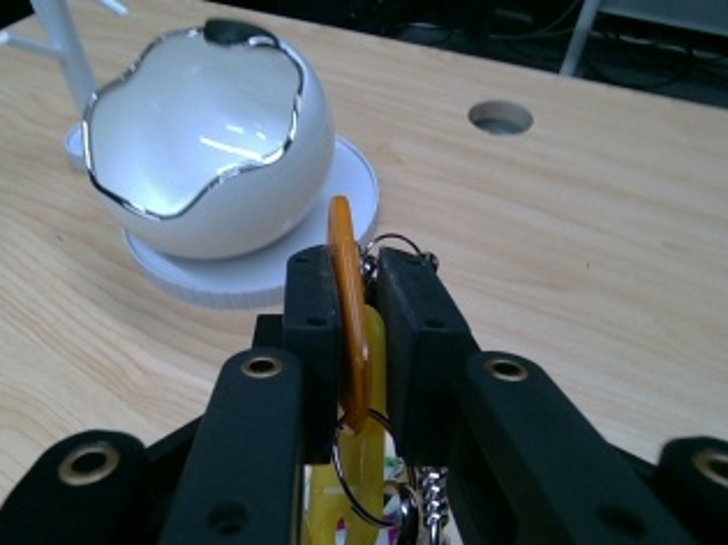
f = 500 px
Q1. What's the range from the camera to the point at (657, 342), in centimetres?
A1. Maybe 27.4 cm.

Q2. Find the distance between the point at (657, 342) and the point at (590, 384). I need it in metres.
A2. Around 0.048 m.

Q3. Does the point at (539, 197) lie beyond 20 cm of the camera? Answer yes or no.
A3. Yes

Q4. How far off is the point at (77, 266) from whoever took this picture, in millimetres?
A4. It's about 300 mm away.

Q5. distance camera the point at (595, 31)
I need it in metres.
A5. The depth is 1.895 m.

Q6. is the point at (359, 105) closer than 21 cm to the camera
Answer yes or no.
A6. No

